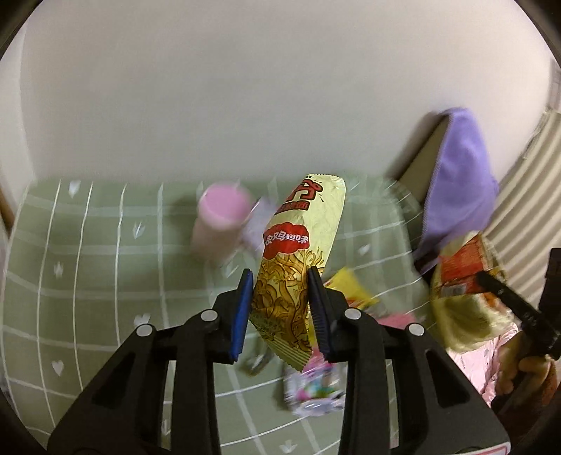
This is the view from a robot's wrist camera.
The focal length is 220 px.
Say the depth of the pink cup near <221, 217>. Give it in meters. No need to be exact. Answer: Depth: 0.18 m.
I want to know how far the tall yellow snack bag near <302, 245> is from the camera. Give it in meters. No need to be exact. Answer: Roughly 0.12 m.
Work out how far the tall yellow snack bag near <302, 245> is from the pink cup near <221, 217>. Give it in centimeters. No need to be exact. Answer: Close to 9 cm.
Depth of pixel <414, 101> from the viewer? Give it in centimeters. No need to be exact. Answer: Close to 25 cm.
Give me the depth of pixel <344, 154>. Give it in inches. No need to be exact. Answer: It's roughly 12 in from the lens.
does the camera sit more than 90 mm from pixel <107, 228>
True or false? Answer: true
